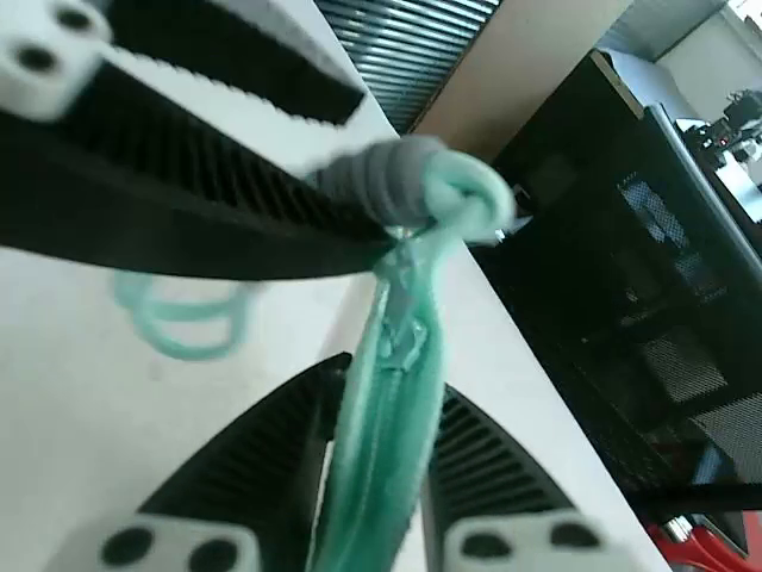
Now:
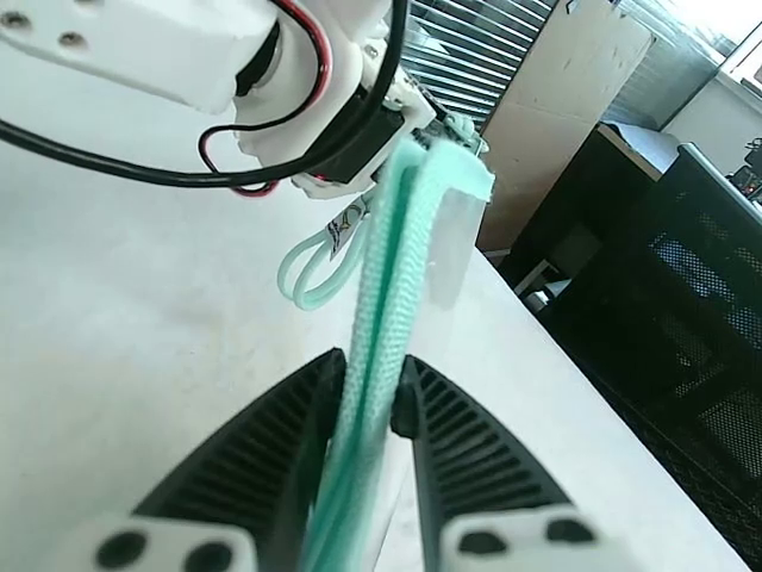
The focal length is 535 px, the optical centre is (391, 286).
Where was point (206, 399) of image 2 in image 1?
[84, 341]
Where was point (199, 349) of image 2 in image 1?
[76, 287]
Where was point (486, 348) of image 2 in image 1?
hidden
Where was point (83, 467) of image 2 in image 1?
out of view
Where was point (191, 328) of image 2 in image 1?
[67, 263]
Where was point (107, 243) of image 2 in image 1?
out of view
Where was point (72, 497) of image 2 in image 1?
out of view
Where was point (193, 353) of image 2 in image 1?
[69, 291]
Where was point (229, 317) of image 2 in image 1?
hidden
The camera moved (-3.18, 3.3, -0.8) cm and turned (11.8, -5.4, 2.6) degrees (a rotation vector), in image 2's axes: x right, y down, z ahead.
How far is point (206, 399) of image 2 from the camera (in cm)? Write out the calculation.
Match in image 1: (84, 341)
Lens distortion: small
Corrected for the turn = (84, 341) rotated by (-11.8, 5.4, -2.6) degrees = (141, 464)
Parallax in x = 141 - 206 = -65 px
Pixels from centre = 141 - 391 = -250 px
Depth = (focal length * move right - pixels from centre * move ahead) / parallax = (535 * (-3.18) - (-250) * (-0.8)) / (-65) = (-1701.3 - 200) / (-65) = -1901.3 / (-65) = 29.3 cm
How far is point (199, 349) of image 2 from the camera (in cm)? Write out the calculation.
Match in image 1: (76, 287)
Lens distortion: small
Corrected for the turn = (76, 287) rotated by (-11.8, 5.4, -2.6) degrees = (137, 409)
Parallax in x = 137 - 199 = -62 px
Pixels from centre = 137 - 391 = -254 px
Depth = (focal length * move right - pixels from centre * move ahead) / parallax = (535 * (-3.18) - (-254) * (-0.8)) / (-62) = (-1701.3 - 203.2) / (-62) = -1904.5 / (-62) = 30.7 cm
